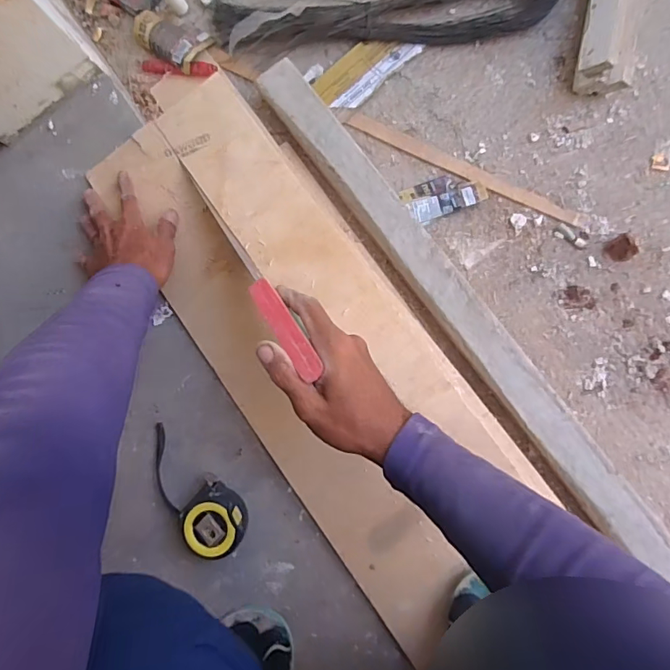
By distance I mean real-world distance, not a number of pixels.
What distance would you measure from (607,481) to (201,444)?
466 millimetres

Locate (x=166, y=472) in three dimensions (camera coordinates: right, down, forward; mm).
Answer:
(-201, 161, 546)

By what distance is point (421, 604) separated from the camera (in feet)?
1.730

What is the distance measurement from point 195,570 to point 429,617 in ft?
0.854

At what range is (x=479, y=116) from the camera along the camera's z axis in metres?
0.612

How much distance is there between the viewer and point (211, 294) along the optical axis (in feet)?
1.762

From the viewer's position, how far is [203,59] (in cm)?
60.6

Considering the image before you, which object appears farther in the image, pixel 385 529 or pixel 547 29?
pixel 547 29

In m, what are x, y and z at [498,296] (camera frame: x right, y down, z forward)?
(0.203, -0.051, 0.611)

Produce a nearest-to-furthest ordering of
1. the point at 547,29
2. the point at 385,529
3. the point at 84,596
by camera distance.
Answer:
1. the point at 84,596
2. the point at 385,529
3. the point at 547,29

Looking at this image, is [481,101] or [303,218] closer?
[303,218]

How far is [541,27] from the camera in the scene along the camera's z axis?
605 mm

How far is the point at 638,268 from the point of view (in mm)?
605

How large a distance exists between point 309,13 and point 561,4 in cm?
31.9

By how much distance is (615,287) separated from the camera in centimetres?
60.8

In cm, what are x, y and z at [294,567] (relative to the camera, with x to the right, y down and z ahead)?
(-5.0, 26.1, 54.8)

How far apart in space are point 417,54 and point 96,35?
460 millimetres

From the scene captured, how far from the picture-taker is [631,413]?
0.606m

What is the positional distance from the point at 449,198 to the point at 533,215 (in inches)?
4.12

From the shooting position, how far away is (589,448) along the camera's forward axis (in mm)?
576

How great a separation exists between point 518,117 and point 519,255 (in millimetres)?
180

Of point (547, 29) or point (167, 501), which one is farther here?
point (547, 29)

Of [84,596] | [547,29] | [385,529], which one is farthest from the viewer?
[547,29]
